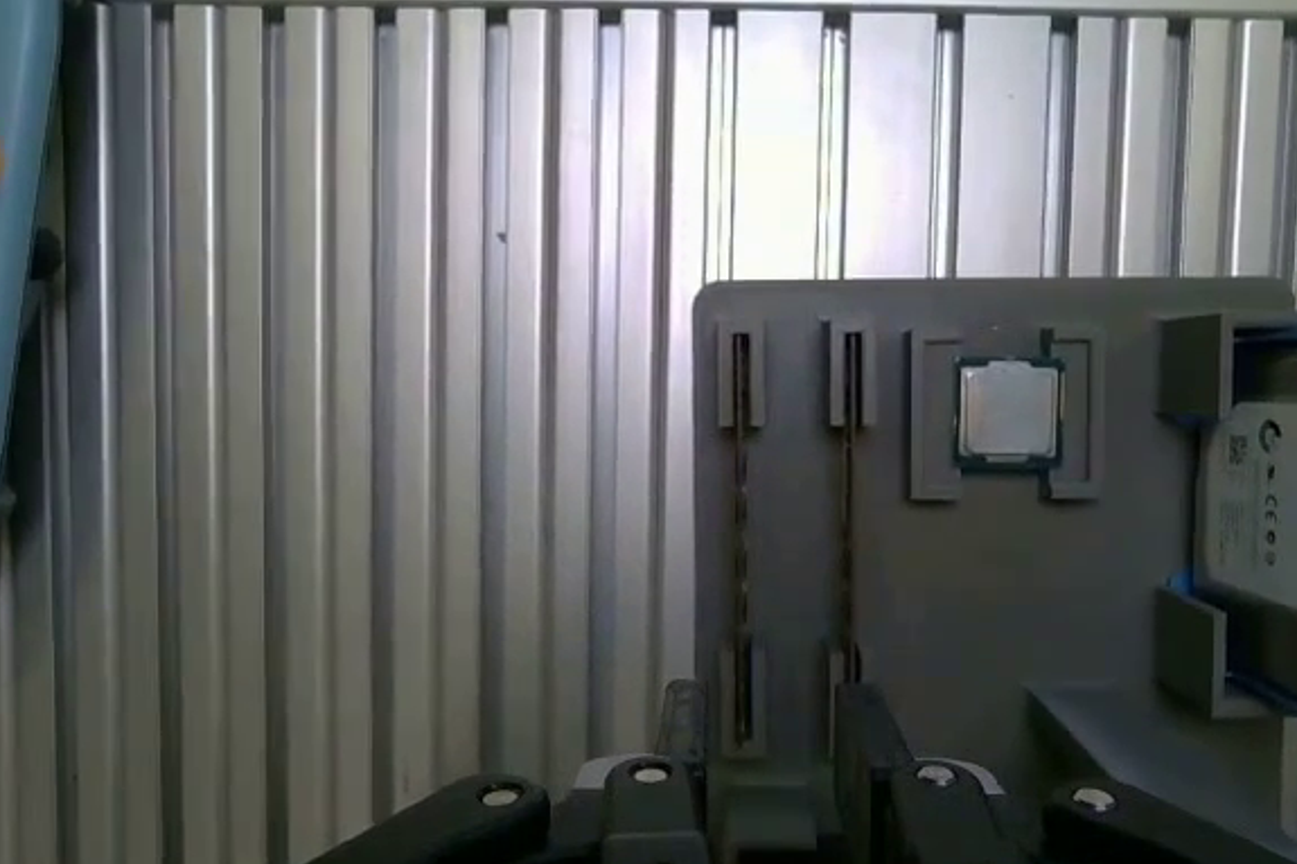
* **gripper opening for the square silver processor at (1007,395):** 33 millimeters
